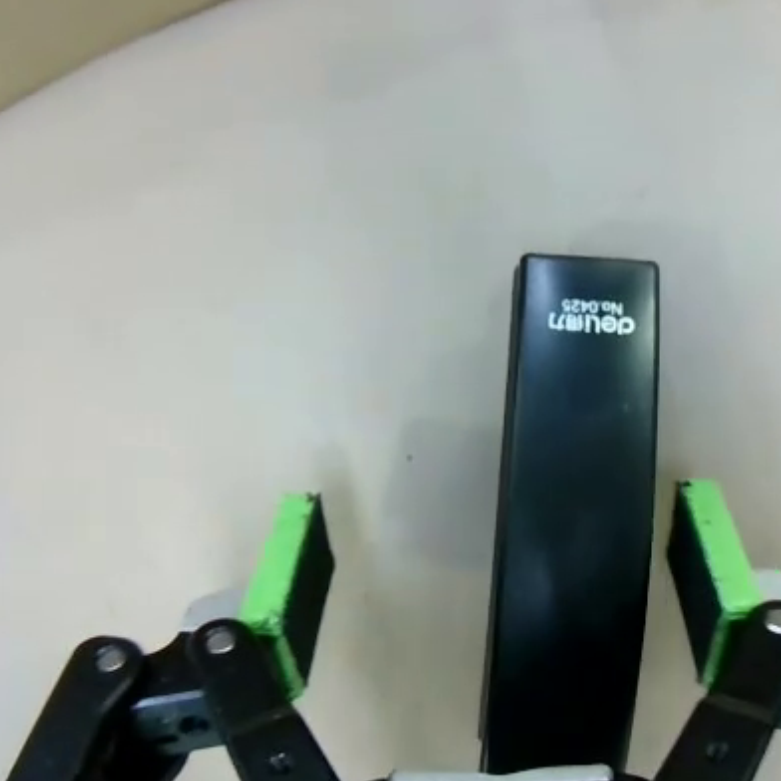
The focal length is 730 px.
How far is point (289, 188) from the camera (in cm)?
18.1
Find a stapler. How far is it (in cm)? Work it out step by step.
Pixel: (576, 479)
Endpoints: (496, 511), (653, 523)
Size in pixels = √((653 − 496)² + (523 − 511)²) = 157 px
Physical size ≈ 2.9 cm
Depth = focal length × physical size ÷ size in pixels = 730 × 2.9 ÷ 157 = 13.5 cm
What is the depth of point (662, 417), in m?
0.168
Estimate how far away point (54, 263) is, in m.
0.187
